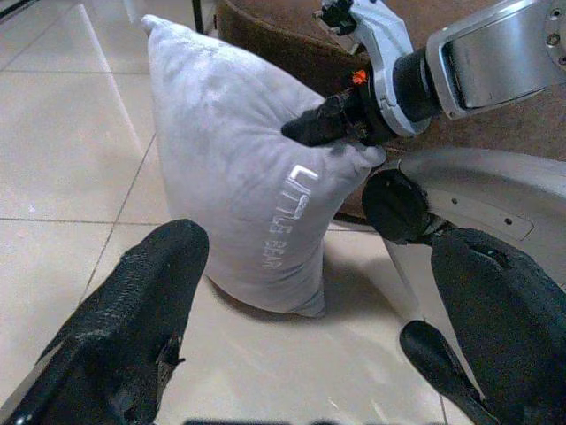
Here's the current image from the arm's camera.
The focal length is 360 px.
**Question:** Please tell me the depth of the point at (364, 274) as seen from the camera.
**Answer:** 66.4 cm.

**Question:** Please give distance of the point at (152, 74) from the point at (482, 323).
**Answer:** 38.5 cm.

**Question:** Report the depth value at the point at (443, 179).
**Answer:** 34.7 cm.

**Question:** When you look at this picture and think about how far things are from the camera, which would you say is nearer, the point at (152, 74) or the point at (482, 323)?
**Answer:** The point at (482, 323).

